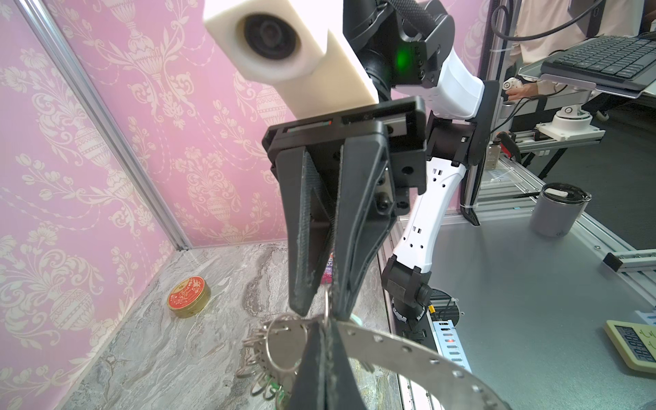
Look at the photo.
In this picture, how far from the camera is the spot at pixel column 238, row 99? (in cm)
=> 61.2 cm.
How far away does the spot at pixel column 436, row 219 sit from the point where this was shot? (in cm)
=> 41.2 cm.
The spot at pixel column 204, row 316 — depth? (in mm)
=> 601 mm.
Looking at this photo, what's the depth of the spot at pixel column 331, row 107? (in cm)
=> 14.6 cm.
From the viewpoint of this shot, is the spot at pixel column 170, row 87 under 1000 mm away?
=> Yes.
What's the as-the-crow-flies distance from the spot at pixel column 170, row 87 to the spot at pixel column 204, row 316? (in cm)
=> 56.9 cm.
